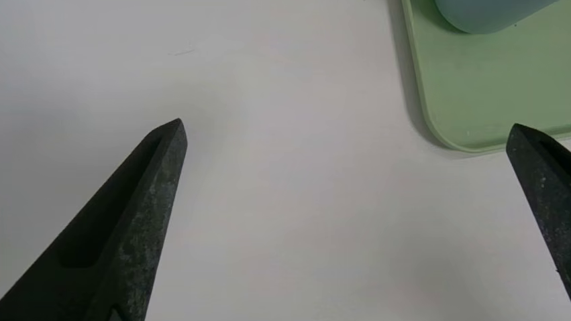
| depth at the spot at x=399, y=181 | 11.3 inches |
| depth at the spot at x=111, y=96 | 10.7 inches |
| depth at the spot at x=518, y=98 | 11.8 inches |
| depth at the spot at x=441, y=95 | 11.5 inches |
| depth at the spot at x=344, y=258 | 11.0 inches |
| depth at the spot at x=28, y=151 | 10.4 inches |
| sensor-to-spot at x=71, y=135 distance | 10.5 inches |
